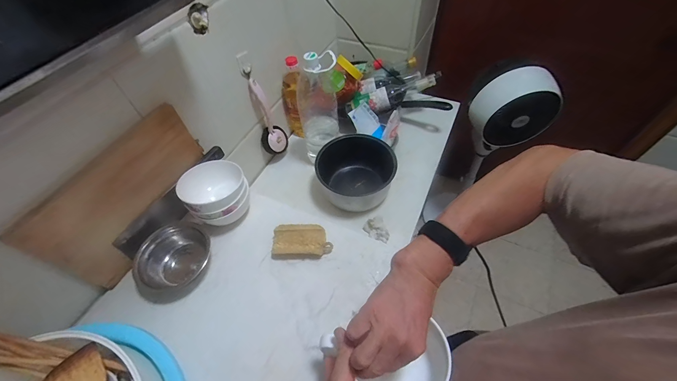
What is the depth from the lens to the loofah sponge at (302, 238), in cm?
56.0
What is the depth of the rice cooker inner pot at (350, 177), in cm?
78.2
